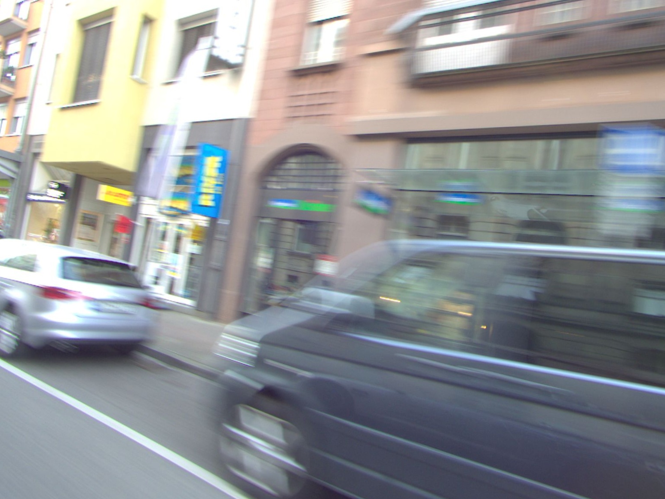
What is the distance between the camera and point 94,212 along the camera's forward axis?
15139 millimetres

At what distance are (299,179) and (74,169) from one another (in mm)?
8700

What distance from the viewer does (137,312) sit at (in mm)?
5894

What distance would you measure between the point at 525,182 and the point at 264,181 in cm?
577

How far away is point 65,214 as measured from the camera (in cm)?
1448

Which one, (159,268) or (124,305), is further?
(159,268)

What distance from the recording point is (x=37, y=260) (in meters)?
5.68

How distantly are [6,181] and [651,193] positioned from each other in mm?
21074

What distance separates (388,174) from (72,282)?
523 centimetres

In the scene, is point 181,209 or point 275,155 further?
point 181,209

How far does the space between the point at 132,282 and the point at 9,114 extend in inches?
647

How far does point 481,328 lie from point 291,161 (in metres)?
8.19

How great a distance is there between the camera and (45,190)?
16769 mm

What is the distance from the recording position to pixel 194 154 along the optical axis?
11.6 metres

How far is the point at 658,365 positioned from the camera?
194cm

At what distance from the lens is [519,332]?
7.30 ft

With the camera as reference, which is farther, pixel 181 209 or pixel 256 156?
pixel 181 209

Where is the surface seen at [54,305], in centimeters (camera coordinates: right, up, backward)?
(-332, -65, -510)

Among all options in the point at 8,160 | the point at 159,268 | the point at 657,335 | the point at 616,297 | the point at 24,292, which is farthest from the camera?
the point at 8,160

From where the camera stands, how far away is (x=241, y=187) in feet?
33.4

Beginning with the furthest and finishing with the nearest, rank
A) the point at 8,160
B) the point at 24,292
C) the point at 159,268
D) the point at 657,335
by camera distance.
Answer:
the point at 8,160 → the point at 159,268 → the point at 24,292 → the point at 657,335

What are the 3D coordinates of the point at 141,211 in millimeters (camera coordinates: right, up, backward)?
(-5559, 1060, -12503)

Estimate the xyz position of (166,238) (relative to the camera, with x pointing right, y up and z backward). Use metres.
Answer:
(-5.29, 0.34, -13.66)
